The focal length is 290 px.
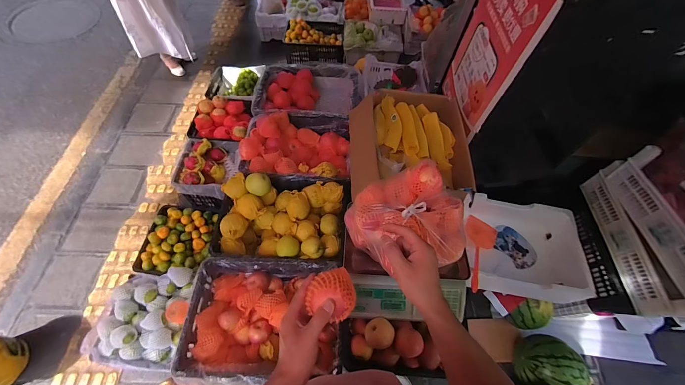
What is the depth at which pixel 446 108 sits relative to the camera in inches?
42.30

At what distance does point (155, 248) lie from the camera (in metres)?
1.343

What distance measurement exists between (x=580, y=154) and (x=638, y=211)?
0.319m

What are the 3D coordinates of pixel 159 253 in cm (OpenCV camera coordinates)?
(-83.6, 28.0, 132.9)

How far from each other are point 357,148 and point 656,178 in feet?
3.578

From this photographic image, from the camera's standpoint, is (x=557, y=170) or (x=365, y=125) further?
(x=557, y=170)

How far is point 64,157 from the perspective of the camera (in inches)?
84.88

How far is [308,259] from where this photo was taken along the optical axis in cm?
100.5

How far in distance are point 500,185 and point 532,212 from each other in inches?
12.42

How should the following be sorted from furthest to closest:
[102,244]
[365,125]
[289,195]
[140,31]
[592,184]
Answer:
[140,31] > [102,244] > [592,184] > [289,195] > [365,125]

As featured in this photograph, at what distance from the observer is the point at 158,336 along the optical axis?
3.797 ft

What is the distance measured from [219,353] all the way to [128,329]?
515mm

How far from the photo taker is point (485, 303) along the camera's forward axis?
1572mm

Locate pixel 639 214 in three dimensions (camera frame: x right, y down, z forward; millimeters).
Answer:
(1126, 82, 1101)

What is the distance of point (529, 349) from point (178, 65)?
3.012 meters

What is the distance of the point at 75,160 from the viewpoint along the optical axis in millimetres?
2125

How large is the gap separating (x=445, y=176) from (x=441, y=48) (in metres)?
0.675

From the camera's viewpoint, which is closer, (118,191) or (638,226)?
(638,226)

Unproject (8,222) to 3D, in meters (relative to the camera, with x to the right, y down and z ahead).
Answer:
(-2.195, 0.195, 1.918)

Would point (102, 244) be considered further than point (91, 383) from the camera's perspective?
Yes

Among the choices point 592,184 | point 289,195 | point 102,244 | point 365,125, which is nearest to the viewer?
point 365,125

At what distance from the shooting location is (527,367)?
1.286m

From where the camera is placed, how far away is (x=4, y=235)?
1.839 metres
